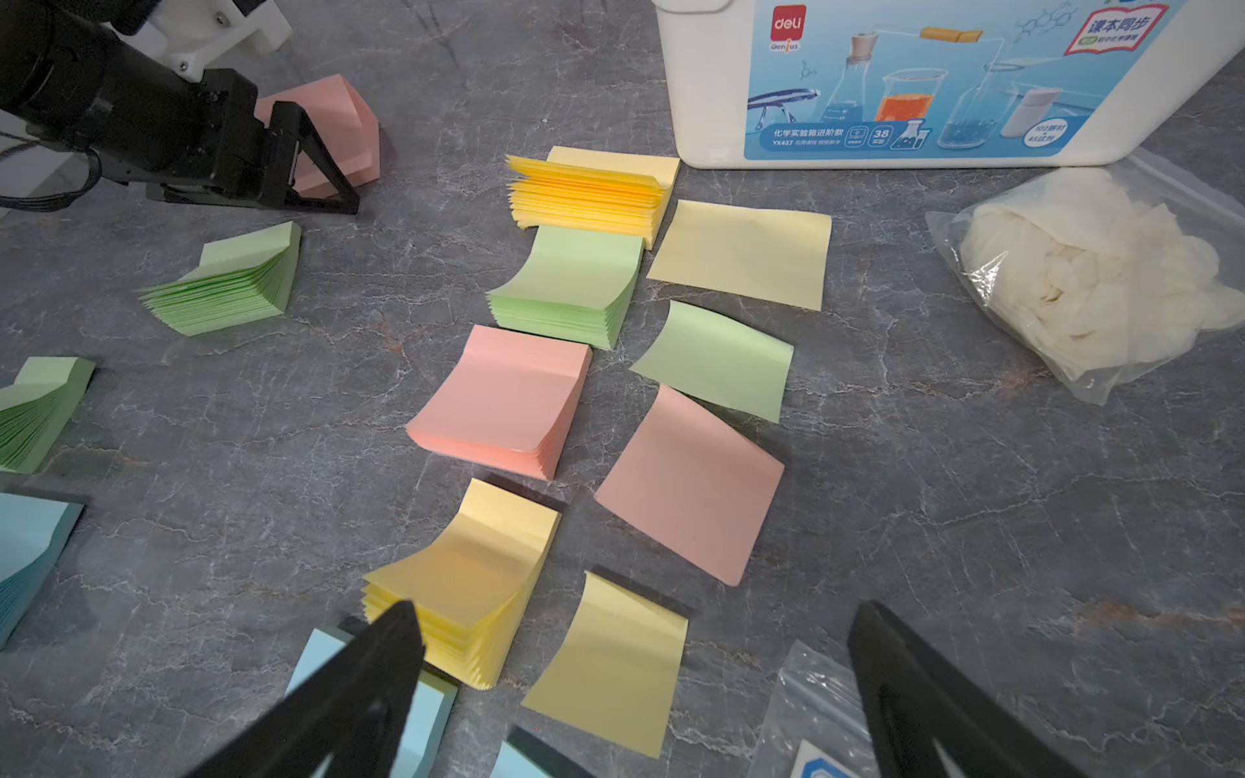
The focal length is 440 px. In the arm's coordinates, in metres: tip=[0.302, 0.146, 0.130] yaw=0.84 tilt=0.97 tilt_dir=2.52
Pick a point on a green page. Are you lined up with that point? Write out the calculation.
Green page: at (723, 363)
Going straight down, the gripper lands at: (678, 632)
Gap right in the picture ~ 0.031 m
Gap up in the picture ~ 0.124 m
Picture right, in the arm's axes = (cos(yaw), sin(yaw)) = (cos(0.84), sin(0.84)) = (0.667, 0.745)
Picture up, in the arm's axes = (-sin(yaw), cos(yaw)) = (-0.745, 0.667)
Move = gap right * picture right + gap up * picture up = 0.031 * (0.667, 0.745) + 0.124 * (-0.745, 0.667) = (-0.072, 0.106) m
Target = tip + move = (0.302, 0.146) + (-0.072, 0.106) = (0.230, 0.252) m
Distance to move = sqrt((-0.072)**2 + 0.106**2) = 0.128 m
Lined up (within 0.02 m)? 0.128 >= 0.02, so no
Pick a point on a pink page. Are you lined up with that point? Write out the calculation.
Pink page: at (689, 484)
Going straight down, the gripper lands at: (678, 632)
Gap right in the picture ~ 0.008 m
Gap up in the picture ~ 0.061 m
Picture right, in the arm's axes = (cos(yaw), sin(yaw)) = (cos(0.84), sin(0.84)) = (0.667, 0.745)
Picture up, in the arm's axes = (-sin(yaw), cos(yaw)) = (-0.745, 0.667)
Move = gap right * picture right + gap up * picture up = 0.008 * (0.667, 0.745) + 0.061 * (-0.745, 0.667) = (-0.040, 0.047) m
Target = tip + move = (0.302, 0.146) + (-0.040, 0.047) = (0.262, 0.193) m
Distance to move = sqrt((-0.040)**2 + 0.047**2) = 0.062 m
Lined up (within 0.02 m)? 0.062 >= 0.02, so no
